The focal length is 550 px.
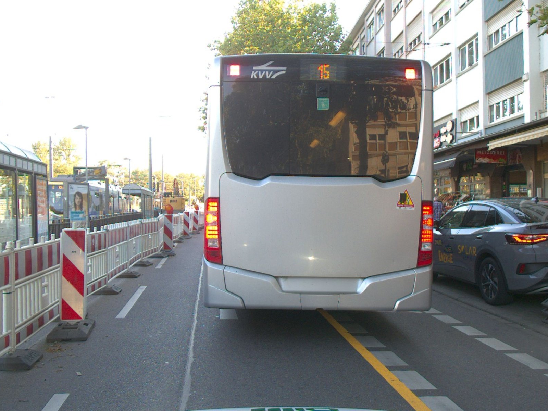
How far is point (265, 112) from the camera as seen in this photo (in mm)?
5854

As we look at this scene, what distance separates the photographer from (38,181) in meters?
14.9

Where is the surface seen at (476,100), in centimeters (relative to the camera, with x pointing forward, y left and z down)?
(2418, -884, -435)

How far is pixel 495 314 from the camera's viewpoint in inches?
322

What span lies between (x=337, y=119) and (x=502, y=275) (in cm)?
423

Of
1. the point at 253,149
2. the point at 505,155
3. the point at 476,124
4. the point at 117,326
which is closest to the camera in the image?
the point at 253,149

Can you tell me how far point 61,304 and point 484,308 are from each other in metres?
6.15

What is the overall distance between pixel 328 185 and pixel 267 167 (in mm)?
672

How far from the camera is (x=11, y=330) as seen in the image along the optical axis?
207 inches

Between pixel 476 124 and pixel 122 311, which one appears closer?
pixel 122 311

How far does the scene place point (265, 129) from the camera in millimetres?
5861

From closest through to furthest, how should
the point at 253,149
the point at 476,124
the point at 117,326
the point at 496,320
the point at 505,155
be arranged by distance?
the point at 253,149, the point at 117,326, the point at 496,320, the point at 505,155, the point at 476,124

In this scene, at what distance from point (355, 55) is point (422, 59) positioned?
2.47 feet

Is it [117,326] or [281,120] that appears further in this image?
[117,326]

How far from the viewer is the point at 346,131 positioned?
592 centimetres

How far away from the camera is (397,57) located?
602 centimetres

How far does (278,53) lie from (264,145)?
0.97 m

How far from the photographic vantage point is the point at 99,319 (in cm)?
708

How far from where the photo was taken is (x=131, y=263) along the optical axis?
463 inches

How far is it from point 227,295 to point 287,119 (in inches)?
74.1

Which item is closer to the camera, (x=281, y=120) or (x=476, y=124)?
(x=281, y=120)

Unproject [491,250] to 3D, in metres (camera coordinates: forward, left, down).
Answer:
(8.79, -3.43, 0.68)

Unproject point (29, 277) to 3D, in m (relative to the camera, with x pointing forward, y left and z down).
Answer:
(5.68, 2.53, 0.71)
